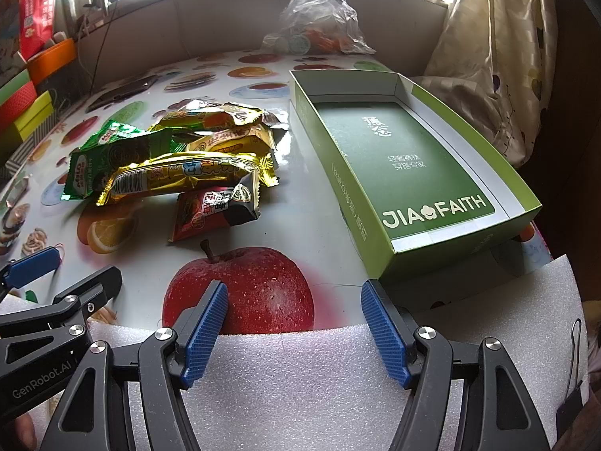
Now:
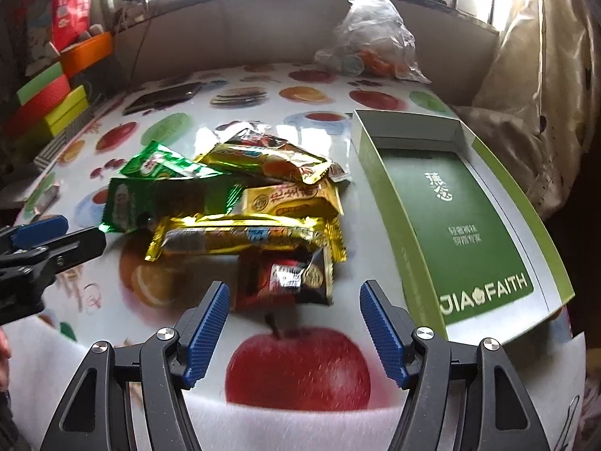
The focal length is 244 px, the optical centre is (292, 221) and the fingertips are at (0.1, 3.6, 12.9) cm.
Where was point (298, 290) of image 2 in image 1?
[226, 207]
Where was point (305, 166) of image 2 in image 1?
[238, 114]
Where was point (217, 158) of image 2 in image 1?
[166, 125]
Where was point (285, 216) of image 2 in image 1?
[217, 152]
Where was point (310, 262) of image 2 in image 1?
[238, 183]
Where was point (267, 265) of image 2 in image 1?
[201, 195]
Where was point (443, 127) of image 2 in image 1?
[382, 81]
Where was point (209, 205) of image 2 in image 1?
[153, 155]
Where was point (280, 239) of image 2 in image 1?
[212, 168]
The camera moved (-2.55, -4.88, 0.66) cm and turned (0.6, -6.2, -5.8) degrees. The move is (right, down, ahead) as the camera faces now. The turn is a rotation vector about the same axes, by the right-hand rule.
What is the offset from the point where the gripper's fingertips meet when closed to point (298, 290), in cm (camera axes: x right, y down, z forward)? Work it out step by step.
Match in image 1: (226, 207)
Lens distortion: small
Without the rotation = (226, 207) rotated by (-0.6, 6.2, 5.8) degrees = (255, 205)
Parallax in y = 205 - 290 = -85 px
Pixels from centre = 205 - 221 = -16 px
Depth = (focal length * move down - pixels from centre * move ahead) / parallax = (244 * (-4.88) - (-16) * 0.66) / (-85) = (-1190.72 - (-10.56)) / (-85) = -1180.16 / (-85) = 13.9 cm
Right of the camera: about 0.3 cm
Down from the camera: about 4.1 cm
Offset = (right, down, depth) - fingertips = (0.3, 4.1, 13.9) - (0.1, 3.6, 12.9) = (0.2, 0.5, 1.0) cm
Is that point where the fingertips would close? maybe
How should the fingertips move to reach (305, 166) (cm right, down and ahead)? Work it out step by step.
Match in image 1: (238, 114)
Lens distortion: too large to triangulate
Depth: about 18.8 cm
Right of the camera = (x - centre x) * depth / focal length = (305 - 292) * 18.8 / 244 = 1.0 cm
Down from the camera = (y - centre y) * depth / focal length = (166 - 221) * 18.8 / 244 = -4.2 cm
Offset = (right, down, depth) - fingertips = (1.0, -4.2, 18.8) - (0.1, 3.6, 12.9) = (0.9, -7.8, 5.9) cm
Is that point where the fingertips would close? no
